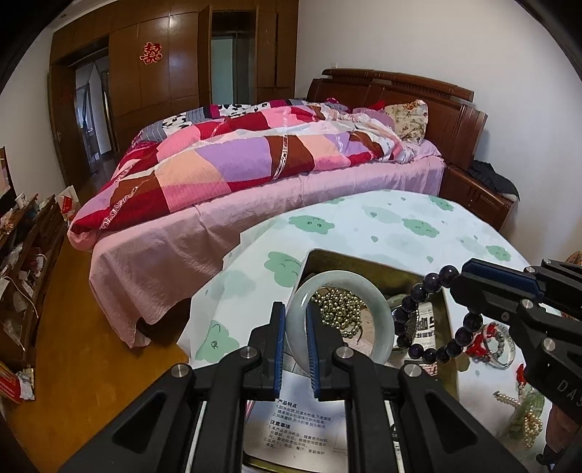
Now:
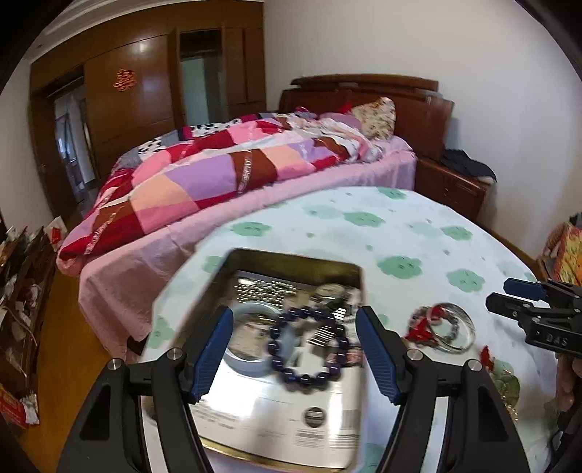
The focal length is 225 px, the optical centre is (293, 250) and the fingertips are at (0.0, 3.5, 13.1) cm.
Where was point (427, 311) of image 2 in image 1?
[484, 329]
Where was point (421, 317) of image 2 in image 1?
[477, 334]
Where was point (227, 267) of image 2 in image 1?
[305, 269]
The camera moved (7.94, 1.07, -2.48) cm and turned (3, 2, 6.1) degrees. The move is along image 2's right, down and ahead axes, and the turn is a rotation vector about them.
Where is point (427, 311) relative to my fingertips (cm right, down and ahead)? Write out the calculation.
Same point in image 1: (484, 329)
Lens distortion: too large to triangulate
Estimated depth: about 20.9 cm
Right of the camera: about 14.9 cm
Down from the camera: about 6.8 cm
Offset = (right, down, depth) - fingertips = (14.9, 6.8, 20.9) - (0.0, 3.5, 13.1) = (14.9, 3.3, 7.8) cm
Would closing now pinch that exact spot? no
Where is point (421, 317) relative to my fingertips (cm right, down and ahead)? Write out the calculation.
Same point in image 1: (477, 334)
Lens distortion: too large to triangulate
Estimated depth: about 20.9 cm
Right of the camera: about 14.0 cm
Down from the camera: about 7.3 cm
Offset = (right, down, depth) - fingertips = (14.0, 7.3, 20.9) - (0.0, 3.5, 13.1) = (14.0, 3.8, 7.8) cm
Would closing now pinch that exact spot? no
